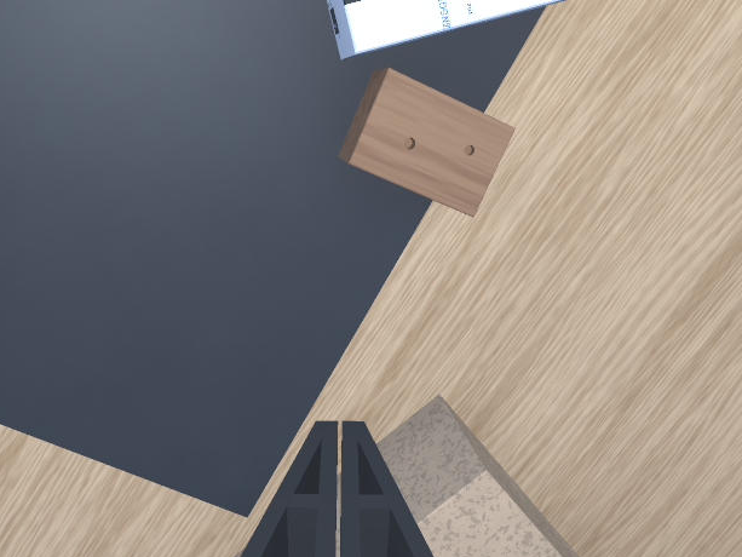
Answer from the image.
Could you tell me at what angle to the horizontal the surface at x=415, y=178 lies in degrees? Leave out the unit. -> 0
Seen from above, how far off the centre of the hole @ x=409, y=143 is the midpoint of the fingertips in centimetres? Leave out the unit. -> 7
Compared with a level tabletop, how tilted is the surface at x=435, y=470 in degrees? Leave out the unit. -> 90
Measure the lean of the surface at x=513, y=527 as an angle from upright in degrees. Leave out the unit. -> 90
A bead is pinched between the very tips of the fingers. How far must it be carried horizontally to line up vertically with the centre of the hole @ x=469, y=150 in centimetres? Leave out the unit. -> 10
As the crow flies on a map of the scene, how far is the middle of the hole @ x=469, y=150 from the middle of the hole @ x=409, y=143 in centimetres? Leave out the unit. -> 3
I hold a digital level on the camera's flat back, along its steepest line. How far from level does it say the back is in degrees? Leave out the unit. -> 19
